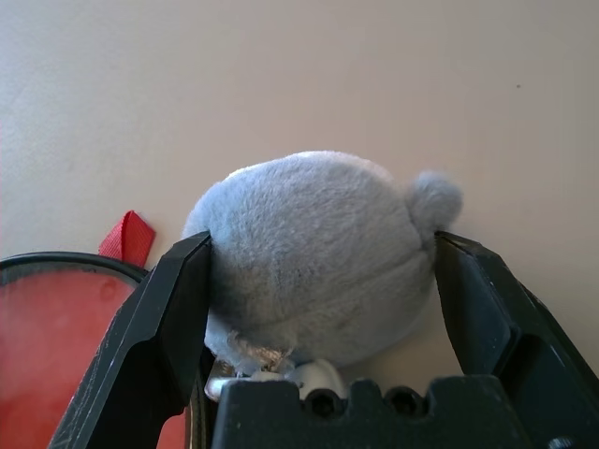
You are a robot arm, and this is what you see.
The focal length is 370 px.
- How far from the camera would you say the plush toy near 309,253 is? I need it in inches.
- 5 in.
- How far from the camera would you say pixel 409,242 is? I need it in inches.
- 5 in.
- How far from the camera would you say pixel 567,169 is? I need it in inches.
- 7 in.
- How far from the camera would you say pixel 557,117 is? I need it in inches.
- 7 in.
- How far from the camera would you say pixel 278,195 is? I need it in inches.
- 5 in.
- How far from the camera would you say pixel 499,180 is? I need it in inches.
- 7 in.
